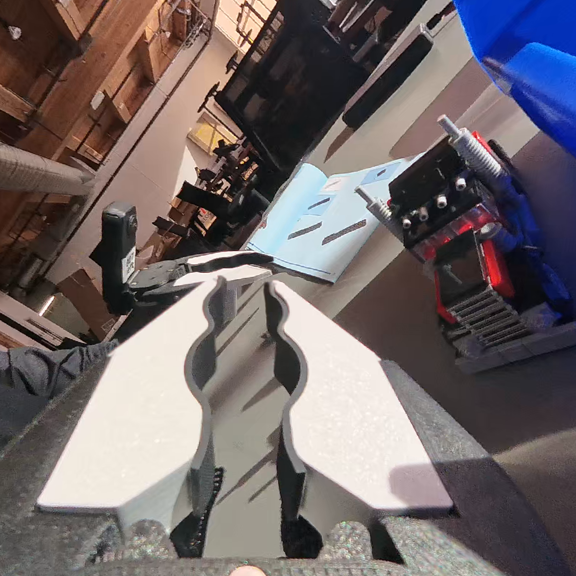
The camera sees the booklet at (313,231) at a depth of 43 cm.
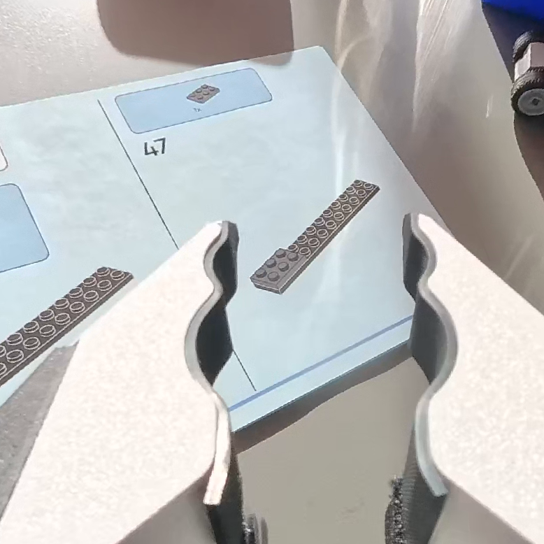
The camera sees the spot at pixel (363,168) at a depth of 21 cm.
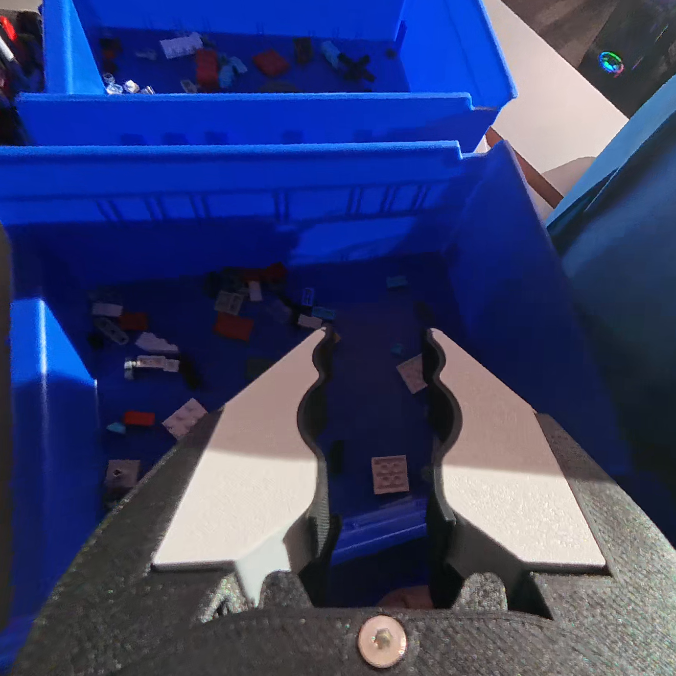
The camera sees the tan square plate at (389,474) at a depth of 26 cm.
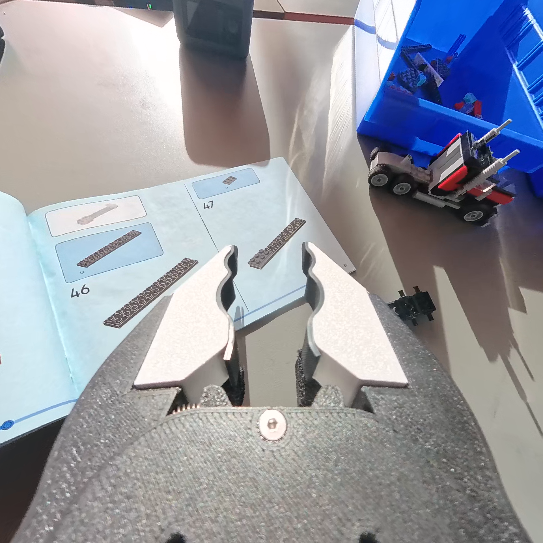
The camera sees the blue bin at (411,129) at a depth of 23 cm.
